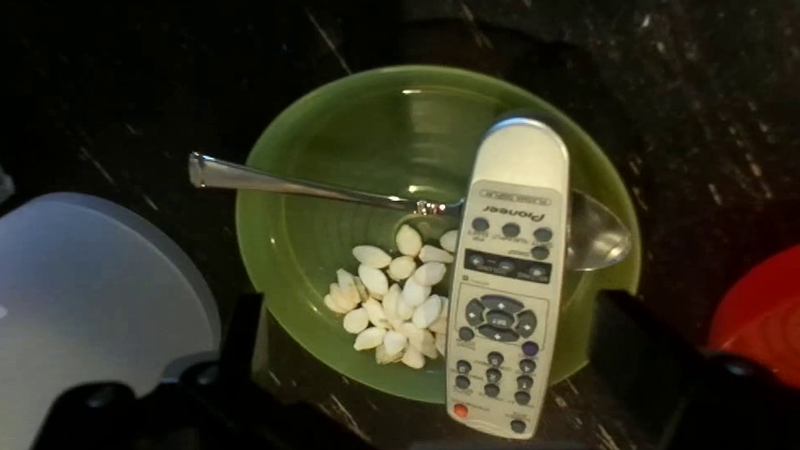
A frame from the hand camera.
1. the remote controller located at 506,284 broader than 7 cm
No.
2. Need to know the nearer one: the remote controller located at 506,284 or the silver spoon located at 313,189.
The remote controller.
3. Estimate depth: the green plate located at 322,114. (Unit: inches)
10.8 in.
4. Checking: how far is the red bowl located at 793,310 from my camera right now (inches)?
9.5 in.
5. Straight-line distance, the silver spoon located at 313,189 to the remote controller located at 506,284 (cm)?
9.8 cm.
